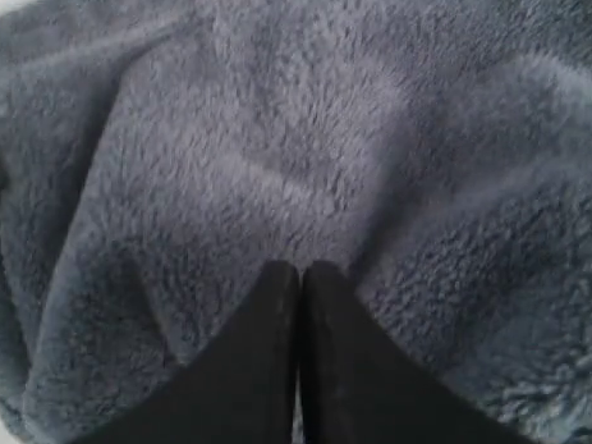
**closer one? point (72, 15) / point (73, 265)**
Point (73, 265) is closest.

**Camera-to-towel at (397, 126) range?**
I'd say 183mm.

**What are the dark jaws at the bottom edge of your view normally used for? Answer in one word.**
Gripping

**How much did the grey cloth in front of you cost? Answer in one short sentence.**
I can't tell its price from the photo.

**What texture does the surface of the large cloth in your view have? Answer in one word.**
Fuzzy

**In the actual world, the towel at (397, 126) is how far from point (460, 317)?**
I'd say 61mm.

**What's the range from the camera to point (142, 67)?**
That's 186mm.

